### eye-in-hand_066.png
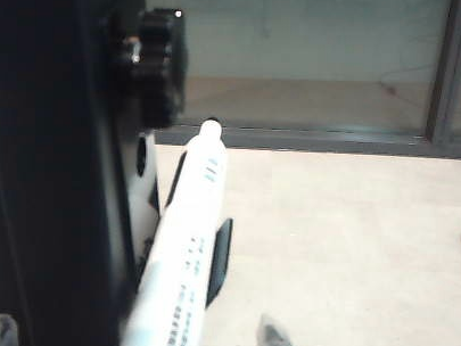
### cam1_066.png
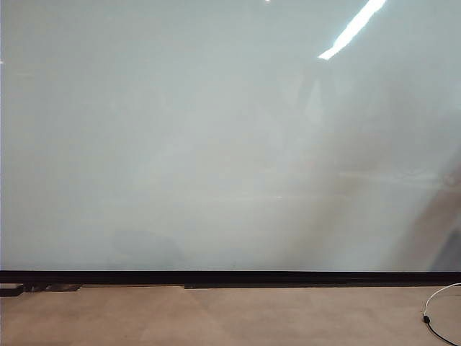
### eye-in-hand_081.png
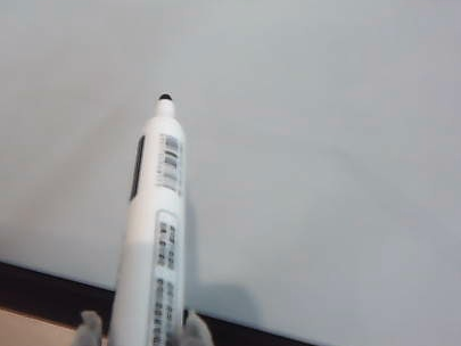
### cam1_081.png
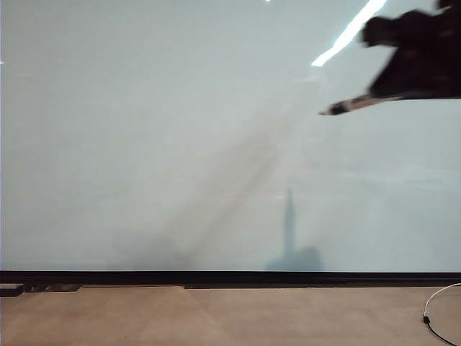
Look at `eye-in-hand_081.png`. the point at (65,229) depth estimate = 0.4 m.
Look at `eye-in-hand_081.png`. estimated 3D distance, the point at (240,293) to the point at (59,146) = 0.2 m.
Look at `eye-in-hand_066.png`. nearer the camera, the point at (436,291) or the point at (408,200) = The point at (436,291).
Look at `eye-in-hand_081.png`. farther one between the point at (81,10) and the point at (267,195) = The point at (81,10).
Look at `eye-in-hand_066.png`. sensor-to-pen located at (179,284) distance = 0.1 m.
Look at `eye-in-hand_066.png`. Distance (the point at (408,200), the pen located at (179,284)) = 1.7 m.
